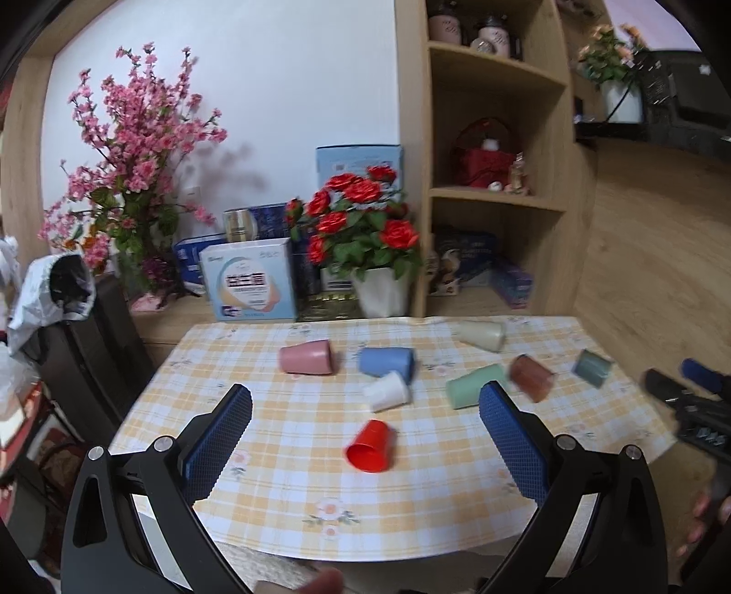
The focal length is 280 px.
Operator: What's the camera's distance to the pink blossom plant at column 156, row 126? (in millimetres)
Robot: Roughly 575 millimetres from the viewpoint.
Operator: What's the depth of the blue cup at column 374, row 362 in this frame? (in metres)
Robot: About 0.537 metres.
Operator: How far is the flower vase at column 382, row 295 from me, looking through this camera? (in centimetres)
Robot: Somewhere near 72.0 centimetres.
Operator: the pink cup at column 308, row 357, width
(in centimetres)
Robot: Roughly 6.5 centimetres.
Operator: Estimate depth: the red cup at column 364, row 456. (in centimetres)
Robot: Its depth is about 38.4 centimetres.
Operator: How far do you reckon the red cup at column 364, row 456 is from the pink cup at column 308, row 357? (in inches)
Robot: Best guess: 9.1 inches.
